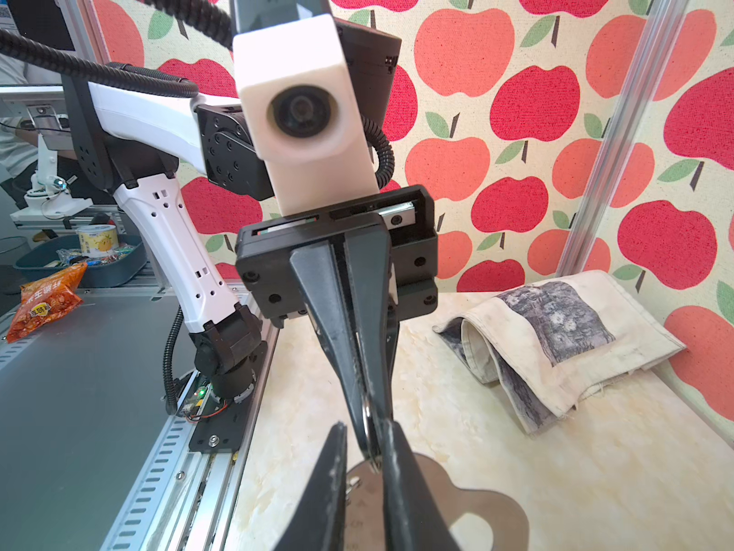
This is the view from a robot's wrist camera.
**Pixel (x=197, y=334) further away than pixel (x=514, y=239)? Write 1 for yes and 0 for no.**
0

**Pixel (x=541, y=144) further away than pixel (x=75, y=446)? Write 1 for yes and 0 for no.**
1

**At what distance from the camera does pixel (x=521, y=318) appear? In centimeters, please.**
Around 55.1cm.

